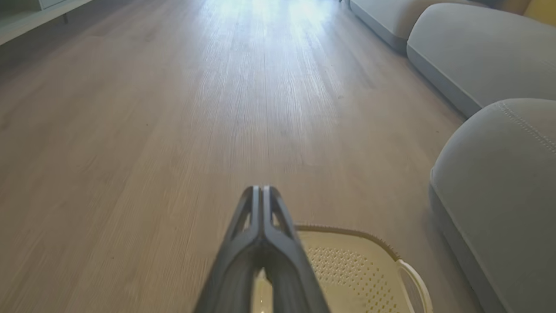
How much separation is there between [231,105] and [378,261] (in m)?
0.77

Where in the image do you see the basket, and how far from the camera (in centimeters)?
(366,285), 53.0 centimeters

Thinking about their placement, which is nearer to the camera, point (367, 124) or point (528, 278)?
point (528, 278)

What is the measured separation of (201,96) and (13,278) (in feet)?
2.56

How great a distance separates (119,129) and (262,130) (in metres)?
0.45

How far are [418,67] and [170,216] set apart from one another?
1.44m

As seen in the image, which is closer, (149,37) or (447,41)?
(447,41)

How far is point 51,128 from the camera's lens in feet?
2.77

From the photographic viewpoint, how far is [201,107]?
1.04m

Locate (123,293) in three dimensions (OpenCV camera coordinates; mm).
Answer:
(-284, 253, 512)

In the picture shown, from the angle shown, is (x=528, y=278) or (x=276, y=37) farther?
(x=276, y=37)

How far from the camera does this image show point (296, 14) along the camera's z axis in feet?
7.35

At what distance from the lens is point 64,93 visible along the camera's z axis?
1.00 m

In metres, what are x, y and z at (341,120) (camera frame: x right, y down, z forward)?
(0.241, -0.138, 1.103)

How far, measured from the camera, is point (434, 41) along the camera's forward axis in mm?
1390

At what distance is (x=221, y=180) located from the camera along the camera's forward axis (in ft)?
2.52

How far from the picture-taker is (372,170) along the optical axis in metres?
0.89

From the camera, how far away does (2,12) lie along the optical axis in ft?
3.46
